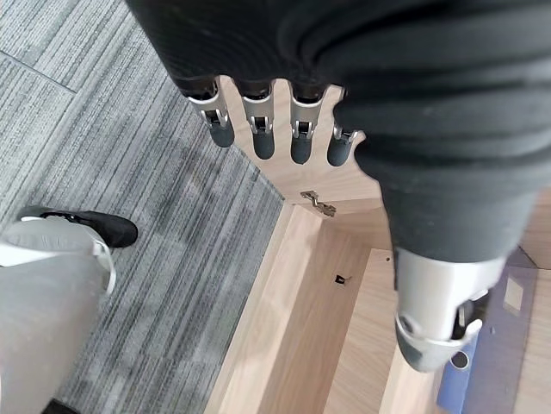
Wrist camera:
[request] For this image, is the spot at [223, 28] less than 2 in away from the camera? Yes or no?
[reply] No.
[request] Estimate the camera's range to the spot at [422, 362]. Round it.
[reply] Approx. 8 cm.
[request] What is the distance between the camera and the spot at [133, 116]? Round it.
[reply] Approx. 58 cm.
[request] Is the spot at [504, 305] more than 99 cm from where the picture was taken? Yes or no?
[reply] No.
